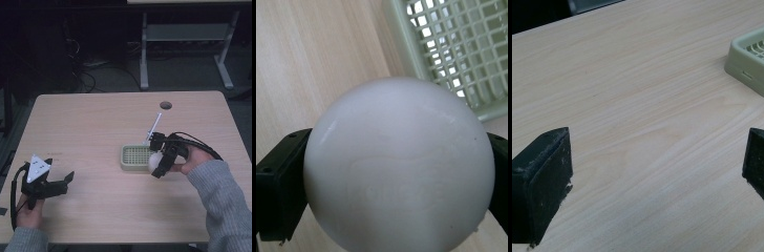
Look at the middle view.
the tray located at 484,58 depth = 6.5 in
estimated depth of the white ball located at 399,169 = 2.6 in
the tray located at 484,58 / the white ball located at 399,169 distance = 5.3 in
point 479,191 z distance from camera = 2.8 in
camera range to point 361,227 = 2.8 in
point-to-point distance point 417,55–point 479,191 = 4.0 in
